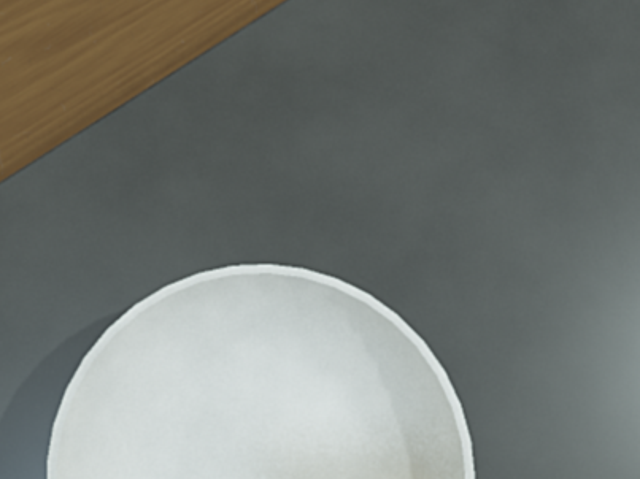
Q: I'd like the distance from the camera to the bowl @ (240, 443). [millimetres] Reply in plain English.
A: The depth of the bowl @ (240, 443) is 390 millimetres.
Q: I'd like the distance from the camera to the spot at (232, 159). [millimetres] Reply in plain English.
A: The depth of the spot at (232, 159) is 427 millimetres.
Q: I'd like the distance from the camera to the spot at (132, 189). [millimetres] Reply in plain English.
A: The depth of the spot at (132, 189) is 419 millimetres.
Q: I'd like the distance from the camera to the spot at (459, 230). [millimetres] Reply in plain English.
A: The depth of the spot at (459, 230) is 426 millimetres.
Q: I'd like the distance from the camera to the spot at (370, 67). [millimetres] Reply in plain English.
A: The depth of the spot at (370, 67) is 444 millimetres.
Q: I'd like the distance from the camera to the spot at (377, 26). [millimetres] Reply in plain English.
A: The depth of the spot at (377, 26) is 450 millimetres.
